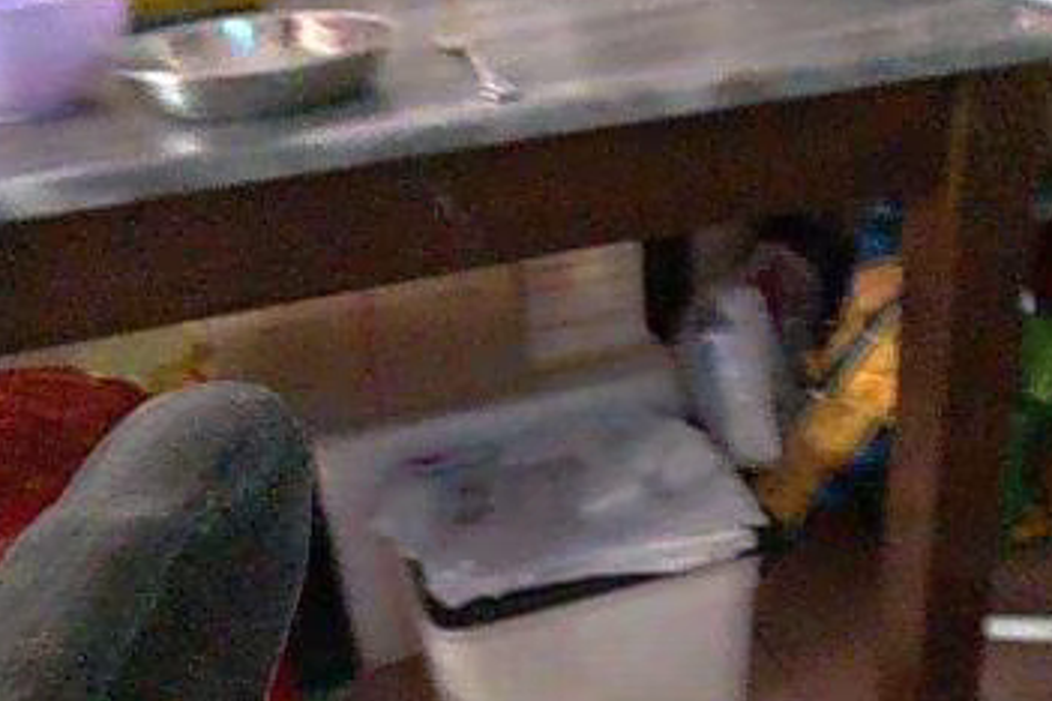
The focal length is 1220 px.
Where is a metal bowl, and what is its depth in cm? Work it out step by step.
Pixel: (211, 85)
Edges: (121, 76), (384, 54)
Size in pixels = √((384 − 121)² + (76 − 54)²) = 264 px
True size ≈ 13.3 cm
Distance from the camera = focal length × true size ÷ size in pixels = 1220 × 13.3 ÷ 264 = 61.5 cm
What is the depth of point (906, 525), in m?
0.910
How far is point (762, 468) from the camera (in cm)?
121.8
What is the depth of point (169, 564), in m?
0.074
